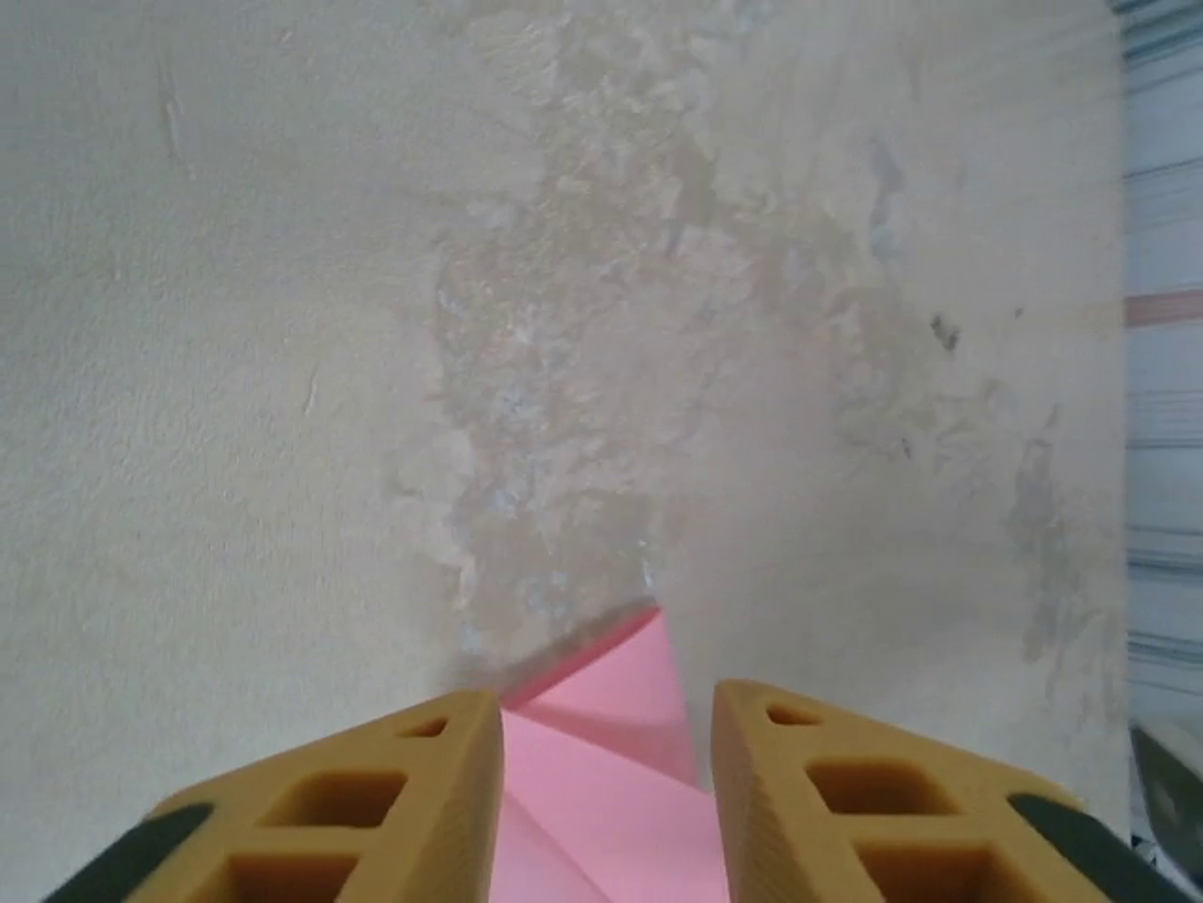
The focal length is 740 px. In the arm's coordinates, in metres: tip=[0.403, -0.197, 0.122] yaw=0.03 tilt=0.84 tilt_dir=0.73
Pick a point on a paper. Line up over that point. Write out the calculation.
Paper: at (608, 819)
Where the gripper would land: (305, 600)
Gap right in the image: about 0.100 m
Gap up in the image: about -0.081 m
Image right, in the arm's axes = (cos(yaw), sin(yaw)) = (cos(0.03), sin(0.03)) = (1.000, 0.030)
Image up, in the arm's axes = (-sin(yaw), cos(yaw)) = (-0.030, 1.000)
Move = gap right * image right + gap up * image up = 0.100 * (1.000, 0.030) + (-0.081) * (-0.030, 1.000) = (0.102, -0.078) m
New position = tip + move = (0.403, -0.197) + (0.102, -0.078) = (0.505, -0.275) m
Length of the move = sqrt(0.102^2 + (-0.078)^2) = 0.128 m
Lined up before moving (within 0.02 m)? 0.128 >= 0.02, so no
